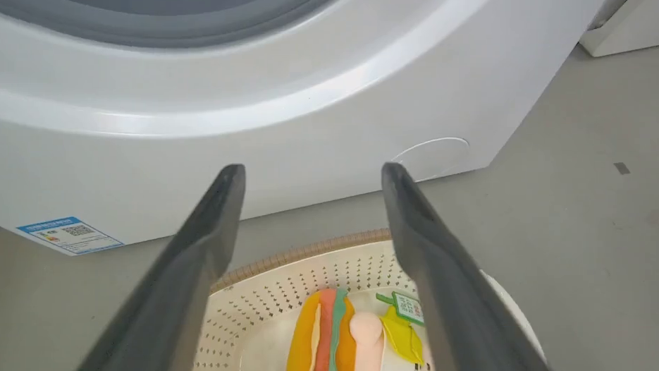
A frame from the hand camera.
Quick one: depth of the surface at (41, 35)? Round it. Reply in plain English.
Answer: Seen from the camera, the surface at (41, 35) lies at a depth of 21 centimetres.
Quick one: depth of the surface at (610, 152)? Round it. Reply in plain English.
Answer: Seen from the camera, the surface at (610, 152) lies at a depth of 55 centimetres.
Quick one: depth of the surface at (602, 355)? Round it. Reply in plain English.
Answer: Seen from the camera, the surface at (602, 355) lies at a depth of 42 centimetres.
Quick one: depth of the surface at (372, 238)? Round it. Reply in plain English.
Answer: Seen from the camera, the surface at (372, 238) lies at a depth of 34 centimetres.
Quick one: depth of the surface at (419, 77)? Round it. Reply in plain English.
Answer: Seen from the camera, the surface at (419, 77) lies at a depth of 30 centimetres.
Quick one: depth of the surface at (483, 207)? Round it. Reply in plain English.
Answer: Seen from the camera, the surface at (483, 207) lies at a depth of 51 centimetres.
